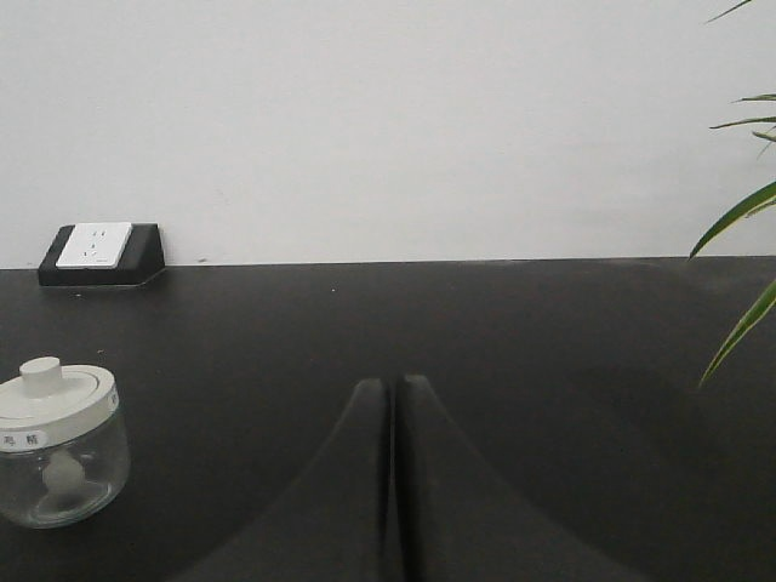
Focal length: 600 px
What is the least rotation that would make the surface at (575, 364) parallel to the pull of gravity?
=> Around 90 degrees.
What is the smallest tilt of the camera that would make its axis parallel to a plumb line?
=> Around 70 degrees.
